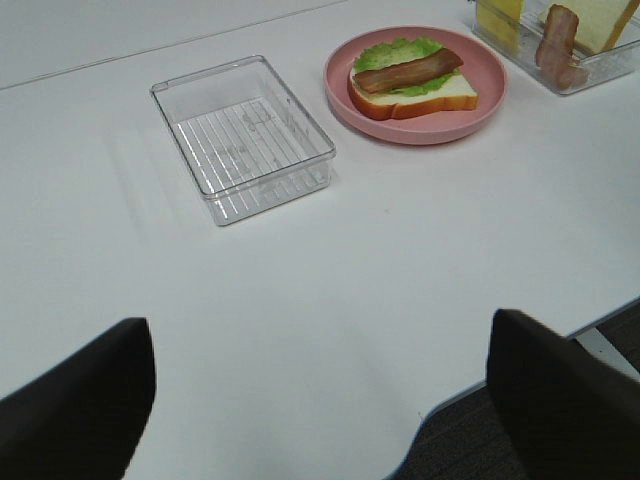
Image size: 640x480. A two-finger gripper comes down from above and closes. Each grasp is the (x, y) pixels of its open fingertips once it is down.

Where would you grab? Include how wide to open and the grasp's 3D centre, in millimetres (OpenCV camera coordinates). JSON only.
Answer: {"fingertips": [[270, 118], [308, 107]], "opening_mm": 46, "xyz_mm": [-32, -116, 546]}

